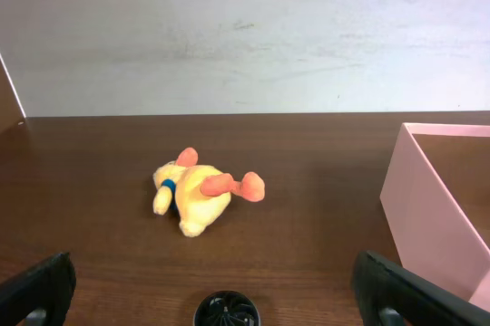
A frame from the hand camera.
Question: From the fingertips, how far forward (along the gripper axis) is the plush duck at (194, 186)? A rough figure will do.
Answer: 0.20 meters in the pointing direction.

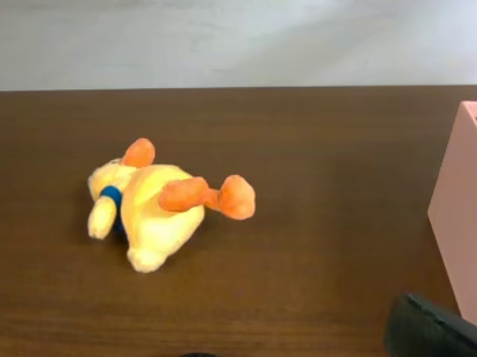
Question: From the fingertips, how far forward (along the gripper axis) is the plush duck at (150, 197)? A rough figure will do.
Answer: 0.20 meters in the pointing direction.

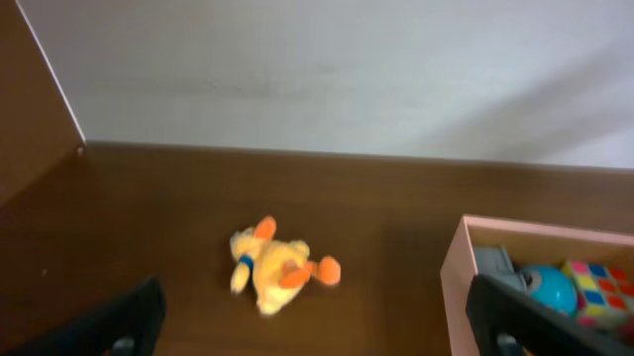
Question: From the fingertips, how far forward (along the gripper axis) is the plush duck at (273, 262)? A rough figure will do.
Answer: 0.21 meters in the pointing direction.

